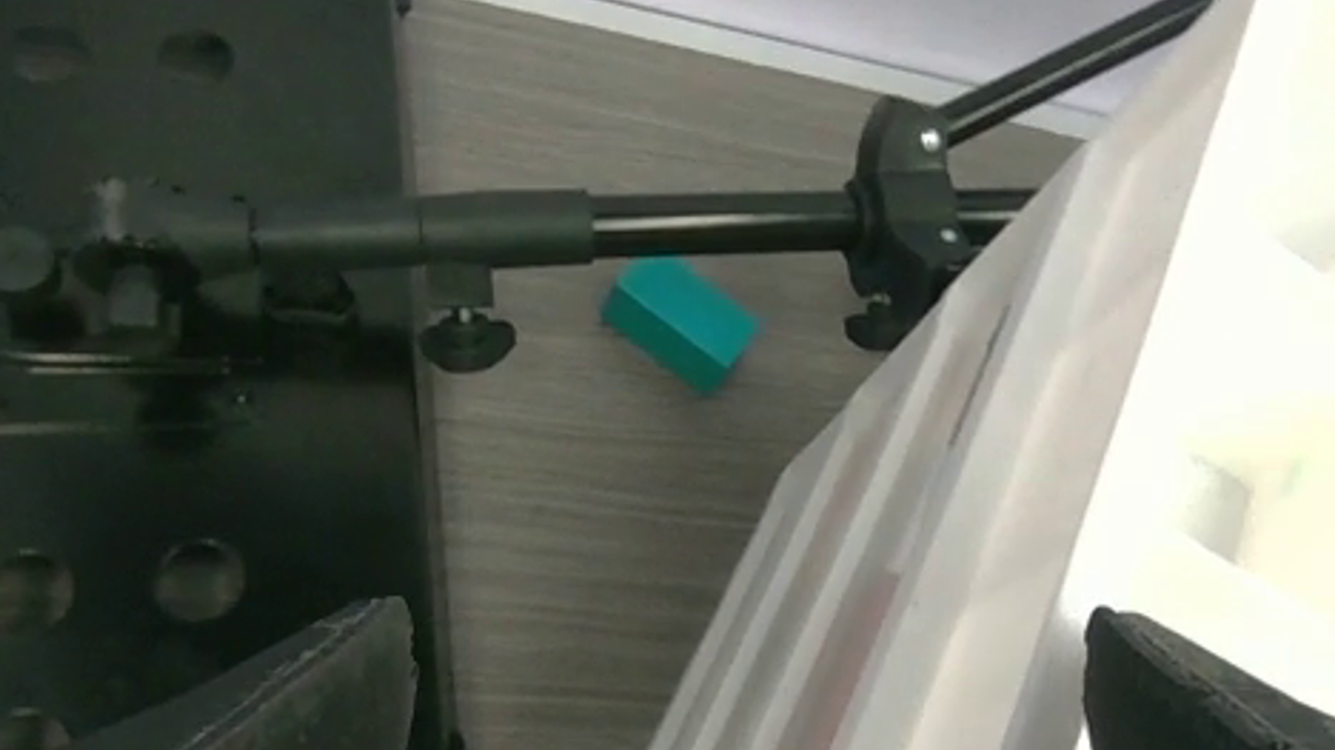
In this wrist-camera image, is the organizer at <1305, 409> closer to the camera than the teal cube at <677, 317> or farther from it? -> closer
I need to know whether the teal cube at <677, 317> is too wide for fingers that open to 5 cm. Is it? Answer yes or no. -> no
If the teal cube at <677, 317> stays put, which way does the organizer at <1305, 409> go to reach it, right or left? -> left
